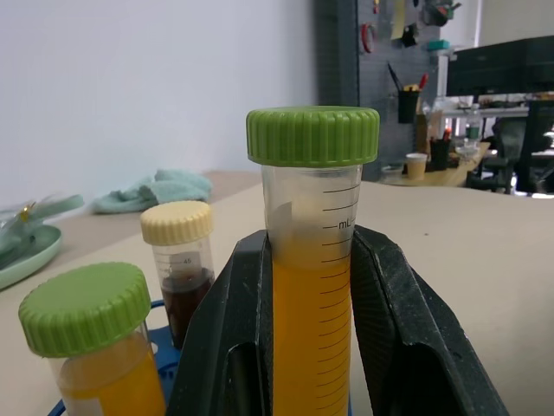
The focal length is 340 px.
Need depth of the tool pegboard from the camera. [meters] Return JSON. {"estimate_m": 1.232}
